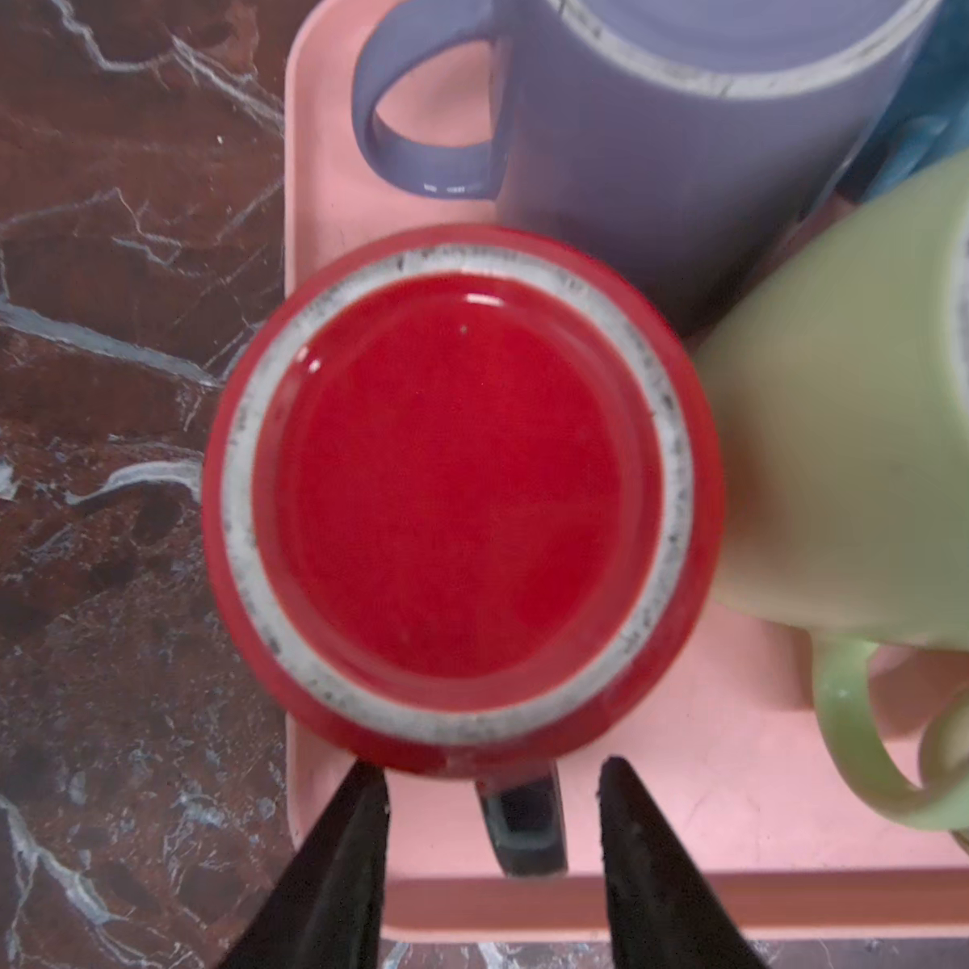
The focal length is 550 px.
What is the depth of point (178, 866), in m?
0.163
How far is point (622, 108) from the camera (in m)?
0.093
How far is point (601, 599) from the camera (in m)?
0.078
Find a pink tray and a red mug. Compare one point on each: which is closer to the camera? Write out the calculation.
Pink tray: pixel (734, 754), depth ~ 15.4 cm
Red mug: pixel (466, 495), depth ~ 8.3 cm
Comparison: 8.3 < 15.4
Closer to the camera: red mug
